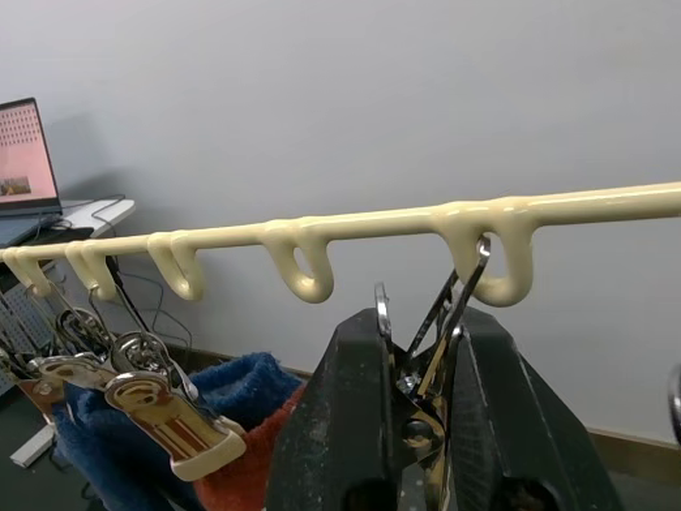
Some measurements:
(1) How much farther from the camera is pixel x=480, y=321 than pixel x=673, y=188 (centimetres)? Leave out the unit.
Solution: 2.2
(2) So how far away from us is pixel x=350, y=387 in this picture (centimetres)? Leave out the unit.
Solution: 7.1
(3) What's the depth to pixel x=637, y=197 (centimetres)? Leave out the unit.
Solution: 6.6
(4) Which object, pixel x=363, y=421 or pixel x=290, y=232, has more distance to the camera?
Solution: pixel x=290, y=232
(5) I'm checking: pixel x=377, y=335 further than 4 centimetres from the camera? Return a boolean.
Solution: True
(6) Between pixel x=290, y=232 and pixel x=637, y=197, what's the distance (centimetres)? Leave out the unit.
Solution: 5.7
